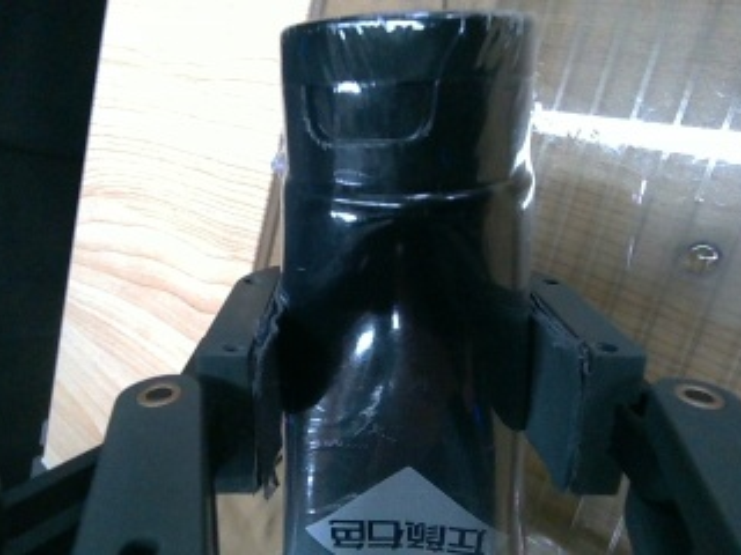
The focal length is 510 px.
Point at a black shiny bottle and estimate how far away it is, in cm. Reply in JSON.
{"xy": [404, 292], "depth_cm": 7.4}
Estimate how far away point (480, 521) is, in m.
0.080
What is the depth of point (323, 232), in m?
0.076
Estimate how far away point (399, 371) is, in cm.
7.5
